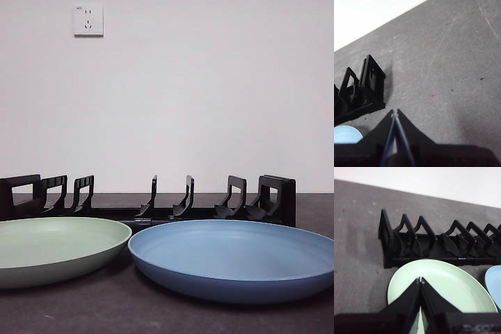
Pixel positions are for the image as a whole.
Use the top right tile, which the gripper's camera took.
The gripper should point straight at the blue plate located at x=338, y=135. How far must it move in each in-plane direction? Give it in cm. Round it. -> Left by 12 cm / down by 16 cm.
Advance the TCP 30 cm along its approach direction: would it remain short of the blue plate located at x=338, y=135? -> No.
